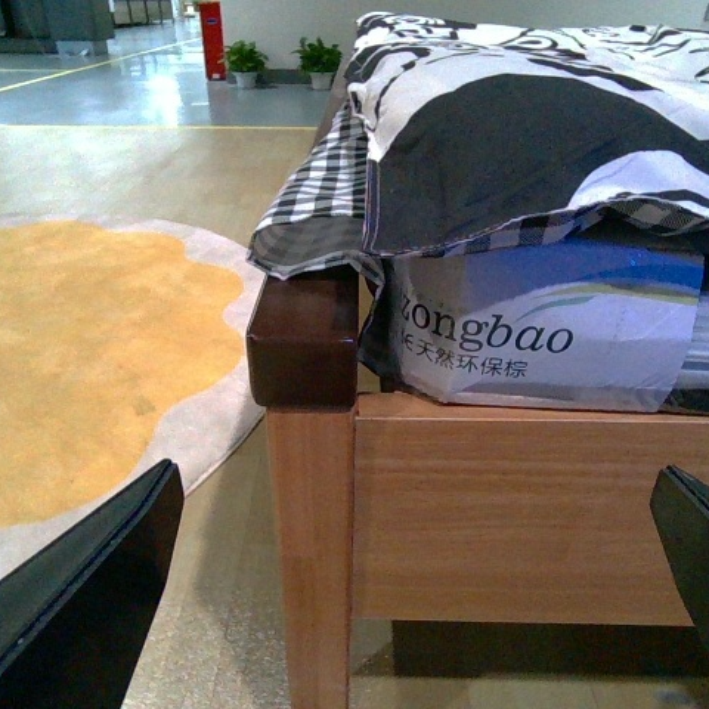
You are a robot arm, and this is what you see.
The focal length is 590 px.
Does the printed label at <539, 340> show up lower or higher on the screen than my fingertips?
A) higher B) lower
A
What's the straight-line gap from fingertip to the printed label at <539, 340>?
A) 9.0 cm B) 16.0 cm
B
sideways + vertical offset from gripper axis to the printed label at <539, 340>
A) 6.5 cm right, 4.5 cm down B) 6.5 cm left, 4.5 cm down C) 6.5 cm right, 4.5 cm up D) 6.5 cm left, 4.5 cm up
A
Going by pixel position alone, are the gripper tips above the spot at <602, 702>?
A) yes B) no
A
